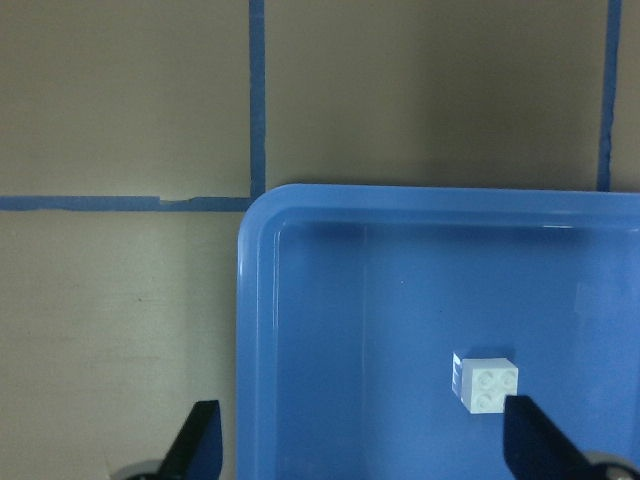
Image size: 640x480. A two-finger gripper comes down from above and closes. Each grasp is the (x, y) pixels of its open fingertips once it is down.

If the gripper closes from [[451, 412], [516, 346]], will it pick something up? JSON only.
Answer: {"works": true}

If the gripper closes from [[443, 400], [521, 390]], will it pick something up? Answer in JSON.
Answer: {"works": true}

